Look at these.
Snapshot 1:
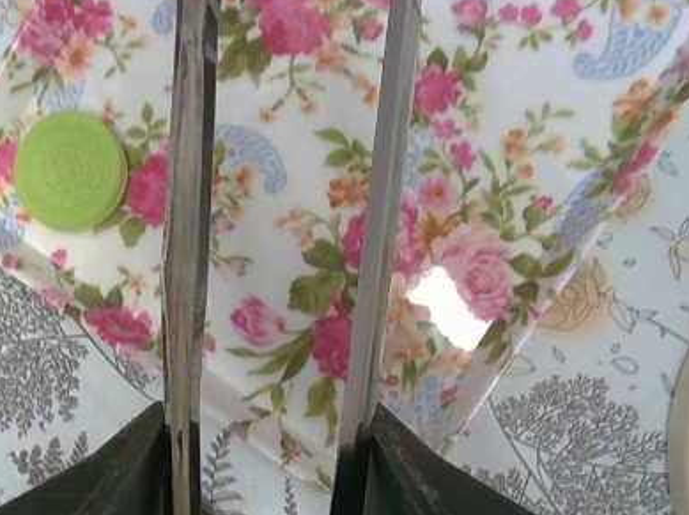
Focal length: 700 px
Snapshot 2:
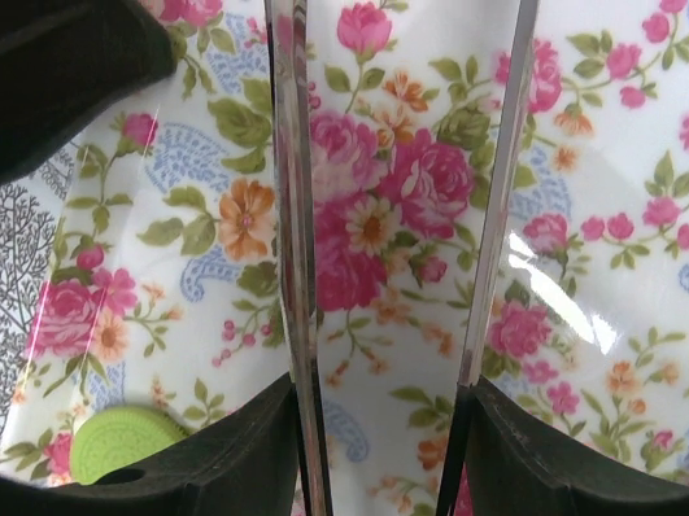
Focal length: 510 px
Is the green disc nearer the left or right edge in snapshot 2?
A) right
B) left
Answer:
B
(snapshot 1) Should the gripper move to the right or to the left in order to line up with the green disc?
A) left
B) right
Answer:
A
